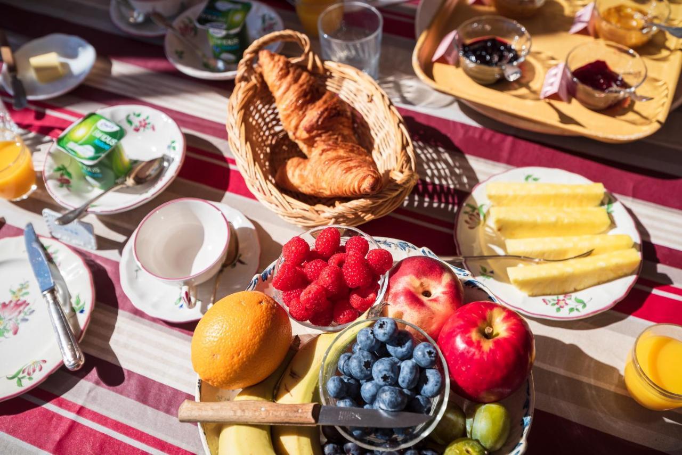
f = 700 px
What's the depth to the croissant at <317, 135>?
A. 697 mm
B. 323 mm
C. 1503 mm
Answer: A
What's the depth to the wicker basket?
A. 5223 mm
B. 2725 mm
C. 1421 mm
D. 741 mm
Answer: D
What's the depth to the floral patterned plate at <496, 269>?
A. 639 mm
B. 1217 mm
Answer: A
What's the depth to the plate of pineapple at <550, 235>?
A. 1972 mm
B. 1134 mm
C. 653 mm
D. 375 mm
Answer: C
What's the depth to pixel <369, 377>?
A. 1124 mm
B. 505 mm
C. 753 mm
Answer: B
